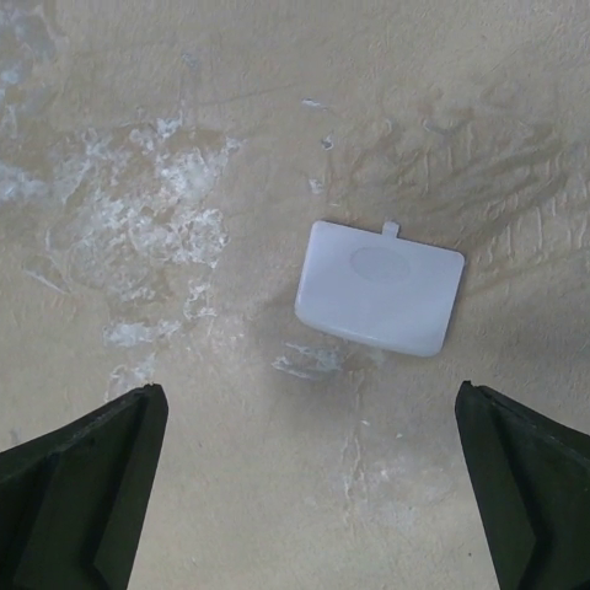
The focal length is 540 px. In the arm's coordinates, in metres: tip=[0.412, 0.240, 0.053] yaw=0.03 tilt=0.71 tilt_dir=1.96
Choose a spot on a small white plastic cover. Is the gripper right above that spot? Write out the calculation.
Small white plastic cover: at (379, 279)
Going straight down, the gripper lands at: (343, 363)
Error right in the picture ≈ 0.013 m
Error up in the picture ≈ 0.030 m
Picture right, in the arm's axes = (cos(yaw), sin(yaw)) = (cos(0.03), sin(0.03)) = (1.000, 0.030)
Picture up, in the arm's axes = (-sin(yaw), cos(yaw)) = (-0.030, 1.000)
Move = error right * picture right + error up * picture up = 0.013 * (1.000, 0.030) + 0.030 * (-0.030, 1.000) = (0.012, 0.030) m
Goal = tip + move = (0.412, 0.240) + (0.012, 0.030) = (0.424, 0.270) m
Distance to move = sqrt(0.012^2 + 0.030^2) = 0.032 m
Lined up (within 0.02 m)? 0.032 >= 0.02, so no
